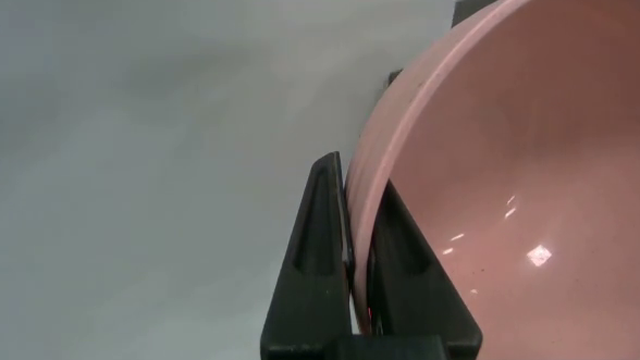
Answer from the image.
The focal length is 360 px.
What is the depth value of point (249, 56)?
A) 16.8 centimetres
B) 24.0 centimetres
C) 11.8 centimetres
A) 16.8 centimetres
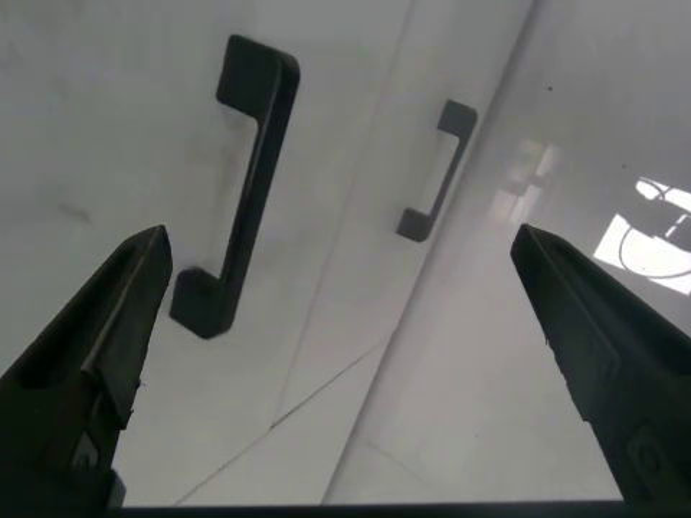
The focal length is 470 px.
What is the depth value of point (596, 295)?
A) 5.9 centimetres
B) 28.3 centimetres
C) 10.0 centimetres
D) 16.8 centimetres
C) 10.0 centimetres
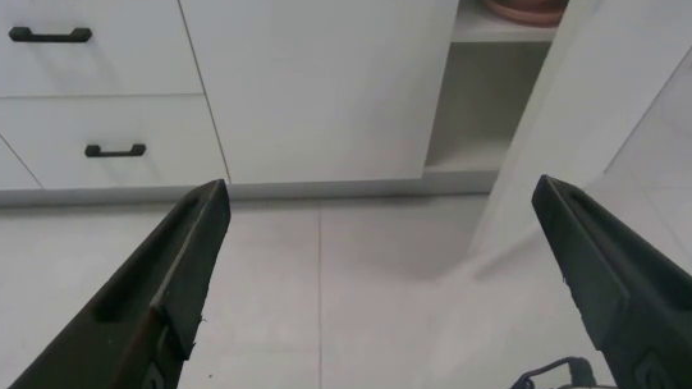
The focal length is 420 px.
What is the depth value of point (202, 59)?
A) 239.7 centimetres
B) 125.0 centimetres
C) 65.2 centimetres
C) 65.2 centimetres
